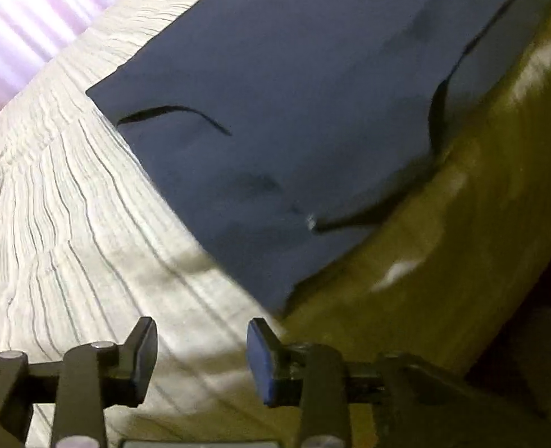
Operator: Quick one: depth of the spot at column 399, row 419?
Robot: Around 7.1 centimeters.
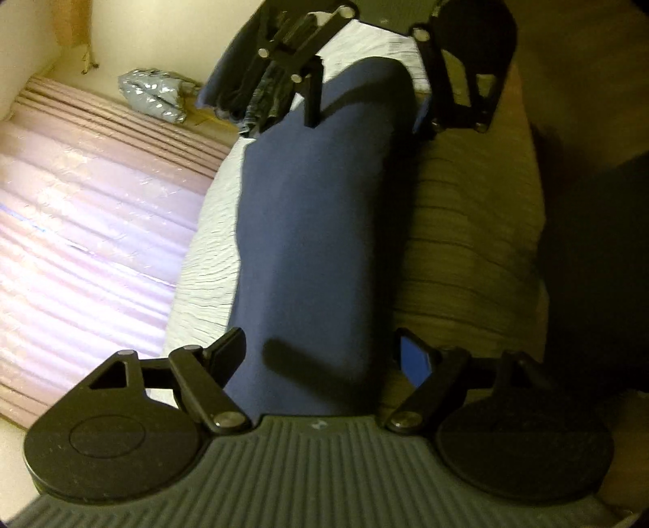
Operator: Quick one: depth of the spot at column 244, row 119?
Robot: Around 66.6 centimeters.
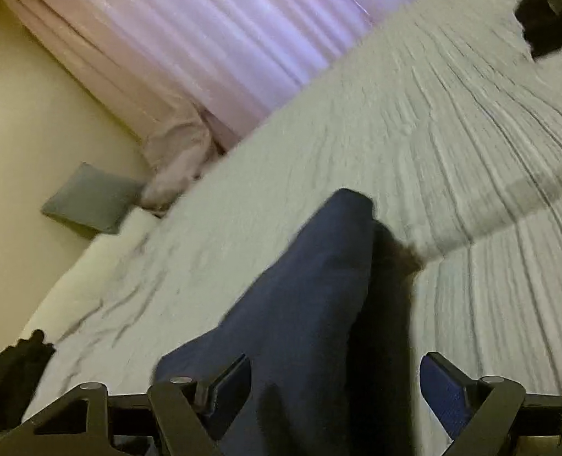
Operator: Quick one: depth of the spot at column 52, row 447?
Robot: Around 5.7 centimeters.
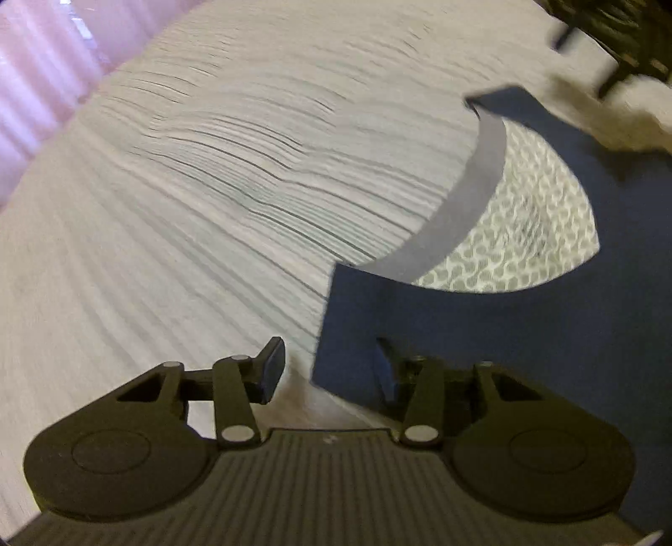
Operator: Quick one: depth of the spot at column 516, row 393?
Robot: Around 8.3 centimeters.
